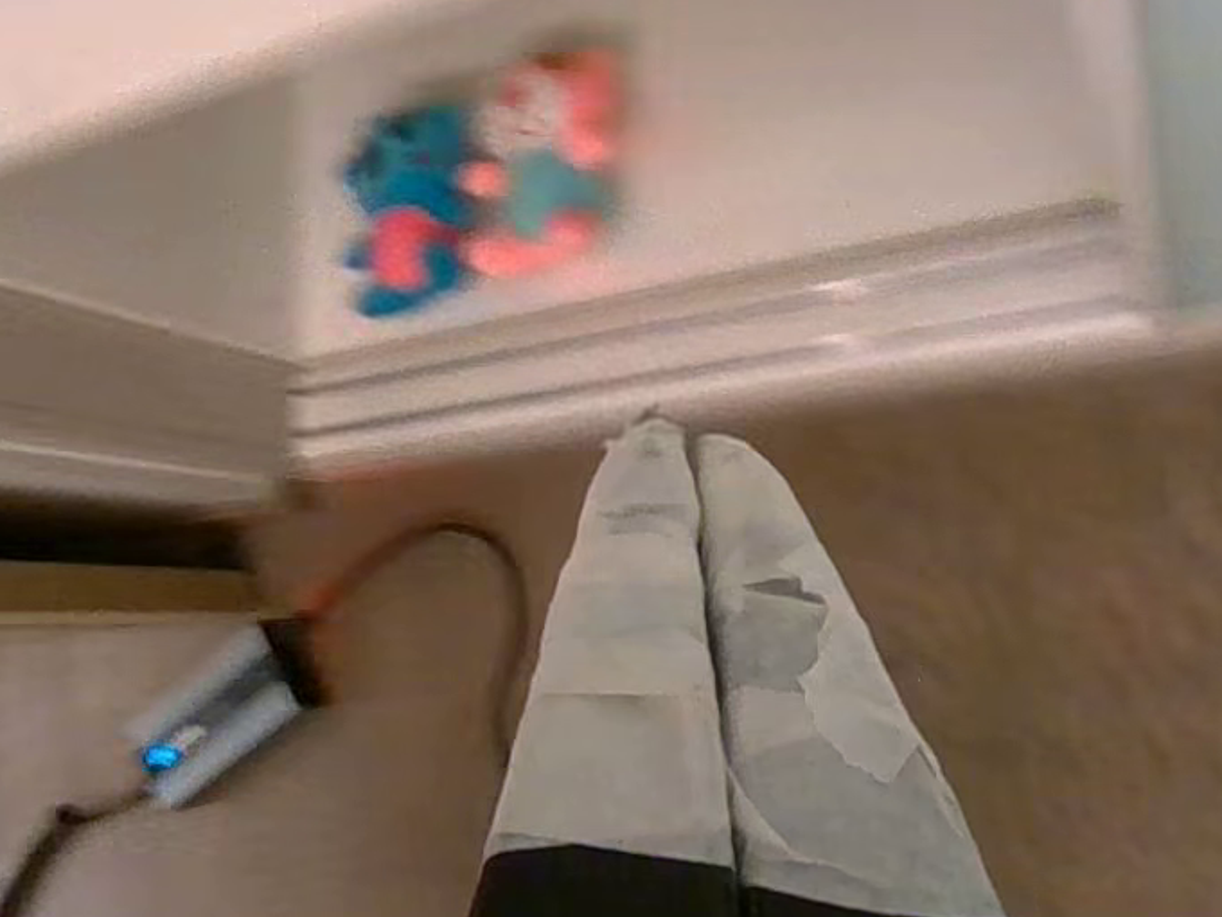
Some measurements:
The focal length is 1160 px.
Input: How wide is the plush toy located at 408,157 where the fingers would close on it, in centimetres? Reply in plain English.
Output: The span of the plush toy located at 408,157 from edge to edge is 10 centimetres.
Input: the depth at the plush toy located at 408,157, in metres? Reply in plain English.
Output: Measured from the camera, the plush toy located at 408,157 is 1.00 metres away.
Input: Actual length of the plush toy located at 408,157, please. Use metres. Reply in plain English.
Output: The span of the plush toy located at 408,157 along its longest direction is 0.17 metres.
